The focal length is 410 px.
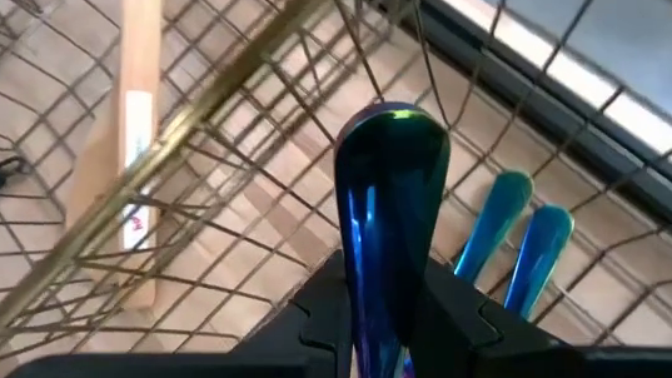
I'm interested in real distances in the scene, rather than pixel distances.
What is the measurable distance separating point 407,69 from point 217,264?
15.9 centimetres

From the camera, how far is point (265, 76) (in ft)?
0.830

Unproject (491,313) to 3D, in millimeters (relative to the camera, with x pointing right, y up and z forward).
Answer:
(26, -21, 68)

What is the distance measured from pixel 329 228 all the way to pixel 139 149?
11.2 centimetres

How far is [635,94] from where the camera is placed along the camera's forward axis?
0.187 meters

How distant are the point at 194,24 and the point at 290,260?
17.7cm

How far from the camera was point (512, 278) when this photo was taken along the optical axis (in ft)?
0.622

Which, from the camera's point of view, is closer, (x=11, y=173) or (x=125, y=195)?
(x=125, y=195)

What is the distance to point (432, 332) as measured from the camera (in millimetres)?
75

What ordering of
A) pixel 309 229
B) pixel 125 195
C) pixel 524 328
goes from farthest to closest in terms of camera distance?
pixel 309 229 → pixel 125 195 → pixel 524 328

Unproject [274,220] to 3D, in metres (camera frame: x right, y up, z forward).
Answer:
(-0.036, -0.019, 0.237)

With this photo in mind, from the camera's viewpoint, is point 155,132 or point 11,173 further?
point 11,173

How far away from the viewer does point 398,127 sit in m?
0.076

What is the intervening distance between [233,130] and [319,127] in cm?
5.9

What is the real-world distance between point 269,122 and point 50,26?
7.90 inches

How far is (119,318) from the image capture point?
247 millimetres

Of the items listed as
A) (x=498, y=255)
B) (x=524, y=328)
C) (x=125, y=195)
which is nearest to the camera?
(x=524, y=328)

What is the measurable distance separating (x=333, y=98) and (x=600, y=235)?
160 millimetres

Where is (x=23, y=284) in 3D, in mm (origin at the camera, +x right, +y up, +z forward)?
(-89, -27, 116)

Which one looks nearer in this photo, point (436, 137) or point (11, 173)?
point (436, 137)

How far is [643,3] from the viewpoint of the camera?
21.2cm

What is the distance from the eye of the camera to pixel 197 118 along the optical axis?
11.7cm

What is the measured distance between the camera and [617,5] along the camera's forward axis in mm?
214
